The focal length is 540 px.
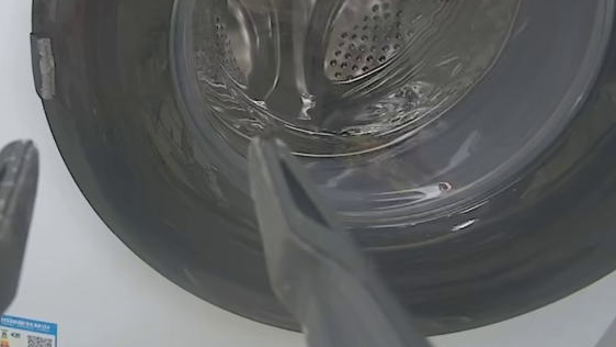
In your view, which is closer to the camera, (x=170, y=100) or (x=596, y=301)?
(x=170, y=100)

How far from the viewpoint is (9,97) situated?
38.5 centimetres

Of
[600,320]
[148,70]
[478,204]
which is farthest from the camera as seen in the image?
[600,320]

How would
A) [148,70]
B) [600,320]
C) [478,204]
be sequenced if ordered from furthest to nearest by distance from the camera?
1. [600,320]
2. [478,204]
3. [148,70]

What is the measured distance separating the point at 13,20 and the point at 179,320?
33.9cm

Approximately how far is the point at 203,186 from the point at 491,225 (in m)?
0.23

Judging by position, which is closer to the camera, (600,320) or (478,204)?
(478,204)

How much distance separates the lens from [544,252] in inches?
19.06

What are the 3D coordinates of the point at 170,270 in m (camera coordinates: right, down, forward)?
(-0.115, 0.083, 0.452)

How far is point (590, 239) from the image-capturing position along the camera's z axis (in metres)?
0.48

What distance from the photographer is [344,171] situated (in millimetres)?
514

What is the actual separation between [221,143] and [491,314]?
0.26 m

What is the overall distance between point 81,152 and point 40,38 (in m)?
0.09

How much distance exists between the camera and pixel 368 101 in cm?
50.7

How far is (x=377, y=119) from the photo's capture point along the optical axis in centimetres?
51.4

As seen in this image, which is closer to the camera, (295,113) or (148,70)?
(148,70)

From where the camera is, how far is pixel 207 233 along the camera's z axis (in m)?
0.45

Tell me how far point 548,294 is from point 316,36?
277mm

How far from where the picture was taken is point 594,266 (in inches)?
19.13

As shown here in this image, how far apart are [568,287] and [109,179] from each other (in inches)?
14.61

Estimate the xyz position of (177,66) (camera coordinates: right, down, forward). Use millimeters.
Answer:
(-97, -81, 396)

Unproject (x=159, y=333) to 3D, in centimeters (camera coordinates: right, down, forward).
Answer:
(-15.3, 16.8, 55.8)

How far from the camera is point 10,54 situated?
36.7cm
